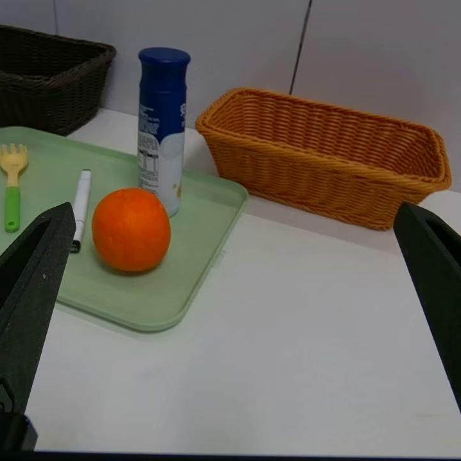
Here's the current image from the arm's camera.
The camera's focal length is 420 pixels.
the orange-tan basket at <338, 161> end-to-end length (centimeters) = 27
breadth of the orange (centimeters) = 7
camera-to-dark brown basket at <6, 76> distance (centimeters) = 53
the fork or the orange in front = orange
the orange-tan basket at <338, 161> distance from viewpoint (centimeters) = 44
